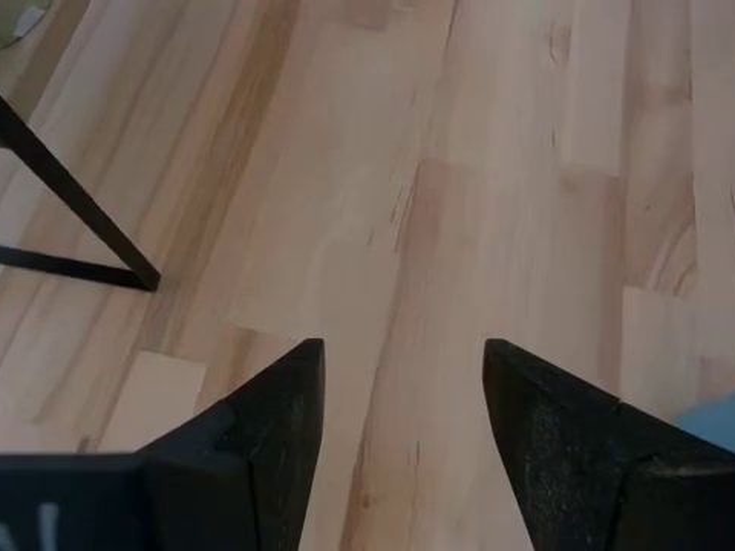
### Farther one, the spot at pixel 427,462 or the spot at pixel 293,204?
a: the spot at pixel 427,462
b: the spot at pixel 293,204
b

### dist the spot at pixel 421,277 to the spot at pixel 293,204?
a: 95 mm
b: 48 mm
a

### What depth does the camera see the spot at pixel 492,146 at?
a: 577 mm
b: 975 mm
c: 341 mm
c

### depth from camera for the spot at pixel 538,104
a: 356 mm
b: 204 mm
c: 117 mm
a

### What's the camera's distance to the spot at pixel 721,130?
a: 353 mm
b: 215 mm
c: 956 mm
d: 581 mm
a

### does the spot at pixel 421,150 exceed 240 mm in distance from the camera
a: No
b: Yes
b

